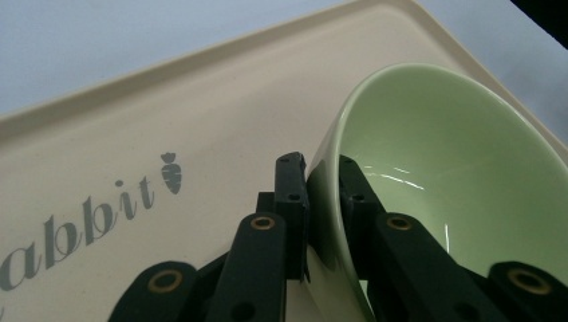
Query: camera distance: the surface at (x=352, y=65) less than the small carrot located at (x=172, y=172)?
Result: No.
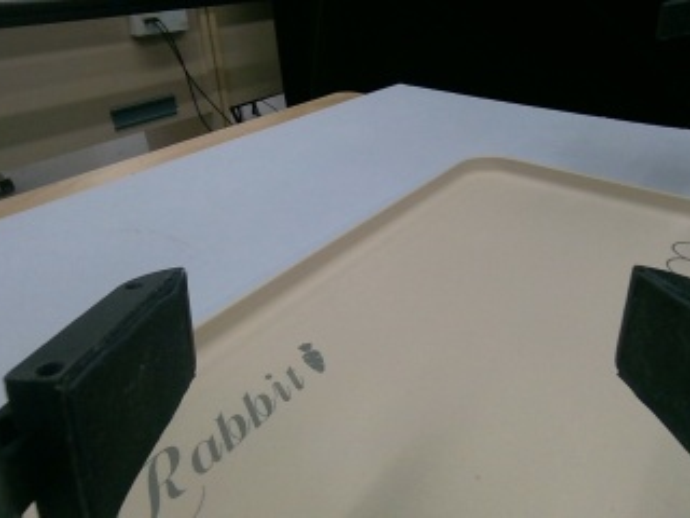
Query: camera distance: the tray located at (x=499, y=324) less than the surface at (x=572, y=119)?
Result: Yes.
